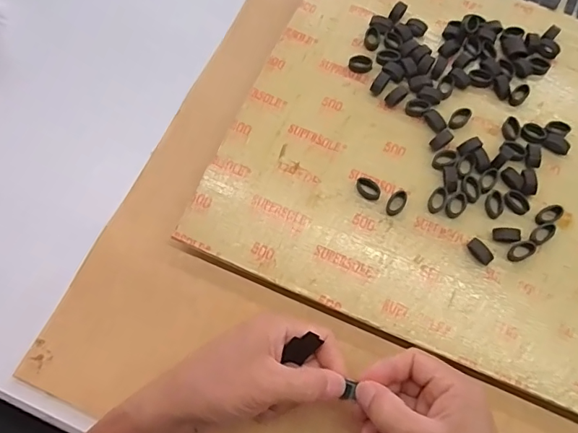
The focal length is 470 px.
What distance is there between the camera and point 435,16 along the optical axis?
44.2cm

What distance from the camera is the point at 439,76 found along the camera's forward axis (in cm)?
41.5

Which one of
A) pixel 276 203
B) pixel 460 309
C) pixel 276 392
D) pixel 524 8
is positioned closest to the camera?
pixel 276 392

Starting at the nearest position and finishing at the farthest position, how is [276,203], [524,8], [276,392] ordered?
1. [276,392]
2. [276,203]
3. [524,8]

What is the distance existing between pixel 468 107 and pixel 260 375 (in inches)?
11.17

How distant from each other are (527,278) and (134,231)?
0.329 meters

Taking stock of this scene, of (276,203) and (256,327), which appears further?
(276,203)

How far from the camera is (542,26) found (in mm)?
428

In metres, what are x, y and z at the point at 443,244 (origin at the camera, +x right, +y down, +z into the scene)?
(0.127, 0.023, 0.377)

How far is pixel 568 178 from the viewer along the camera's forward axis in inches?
15.09

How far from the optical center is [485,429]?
0.283 metres

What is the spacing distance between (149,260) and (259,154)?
0.129 meters

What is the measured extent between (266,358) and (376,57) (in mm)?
283

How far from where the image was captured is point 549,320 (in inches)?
13.92

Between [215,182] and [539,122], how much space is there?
11.52 inches

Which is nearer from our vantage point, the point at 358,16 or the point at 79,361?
the point at 79,361

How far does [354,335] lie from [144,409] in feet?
0.527

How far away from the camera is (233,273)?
407 millimetres

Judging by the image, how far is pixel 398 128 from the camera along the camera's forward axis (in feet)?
1.344

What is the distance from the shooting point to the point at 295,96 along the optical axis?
425 mm

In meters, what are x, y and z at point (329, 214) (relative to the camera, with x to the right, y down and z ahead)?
(0.034, -0.002, 0.393)

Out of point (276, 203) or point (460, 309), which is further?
point (276, 203)

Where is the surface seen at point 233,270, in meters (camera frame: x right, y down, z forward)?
(-0.044, 0.043, 0.393)
